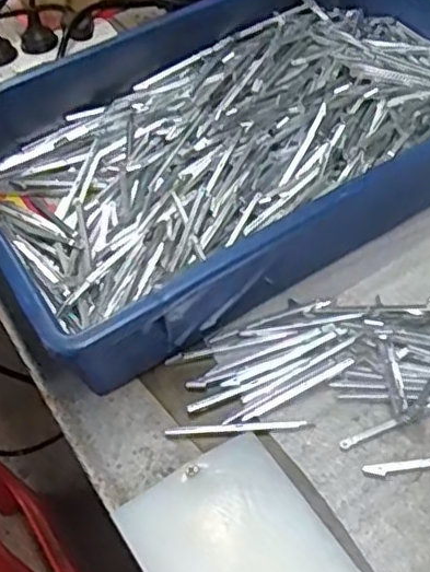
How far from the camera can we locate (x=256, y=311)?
483mm

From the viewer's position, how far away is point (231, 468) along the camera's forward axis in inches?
16.13

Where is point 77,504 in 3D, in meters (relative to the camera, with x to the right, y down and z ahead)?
(-0.195, 0.311, 1.019)

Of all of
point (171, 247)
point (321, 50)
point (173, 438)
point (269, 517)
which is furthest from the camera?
point (321, 50)

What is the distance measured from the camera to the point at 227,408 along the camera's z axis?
439 mm

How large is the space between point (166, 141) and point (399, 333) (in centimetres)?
25.0

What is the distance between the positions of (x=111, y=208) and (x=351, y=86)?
217 mm

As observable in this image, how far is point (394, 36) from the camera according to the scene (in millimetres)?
608

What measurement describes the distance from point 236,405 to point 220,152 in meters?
0.219

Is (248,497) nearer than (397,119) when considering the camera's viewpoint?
Yes

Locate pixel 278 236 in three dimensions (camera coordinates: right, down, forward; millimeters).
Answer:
(40, -31, 436)

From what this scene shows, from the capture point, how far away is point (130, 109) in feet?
1.973

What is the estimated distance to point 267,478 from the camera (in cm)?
40.4

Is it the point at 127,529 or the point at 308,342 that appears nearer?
the point at 127,529

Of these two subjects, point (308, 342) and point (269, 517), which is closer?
point (269, 517)

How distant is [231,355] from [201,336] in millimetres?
26

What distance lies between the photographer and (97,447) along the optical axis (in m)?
0.433

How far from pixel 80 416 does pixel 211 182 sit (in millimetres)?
207

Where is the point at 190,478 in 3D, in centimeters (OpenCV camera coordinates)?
(-1.4, 11.1, 40.9)

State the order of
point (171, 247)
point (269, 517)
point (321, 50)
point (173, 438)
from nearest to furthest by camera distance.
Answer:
1. point (269, 517)
2. point (173, 438)
3. point (171, 247)
4. point (321, 50)

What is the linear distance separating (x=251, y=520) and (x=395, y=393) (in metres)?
0.114

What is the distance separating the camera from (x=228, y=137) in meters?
0.566

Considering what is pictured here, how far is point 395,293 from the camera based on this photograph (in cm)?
47.9
